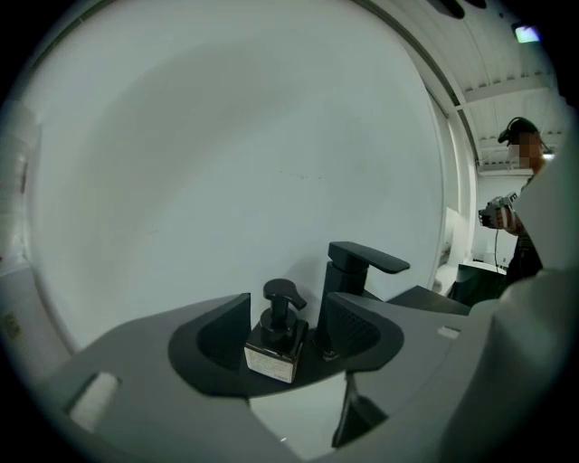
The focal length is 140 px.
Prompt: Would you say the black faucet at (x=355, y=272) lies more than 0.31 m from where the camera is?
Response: No.

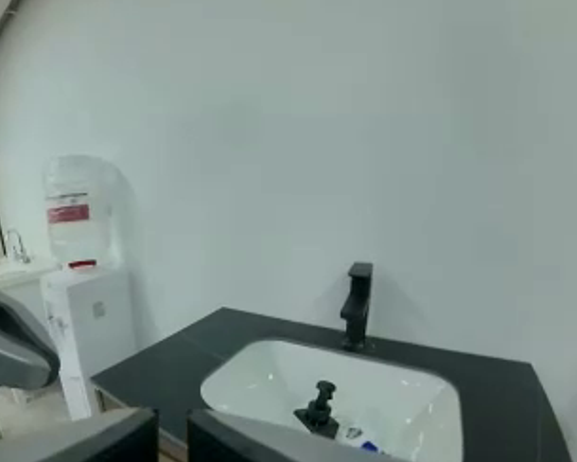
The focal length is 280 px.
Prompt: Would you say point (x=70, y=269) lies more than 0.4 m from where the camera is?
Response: Yes.

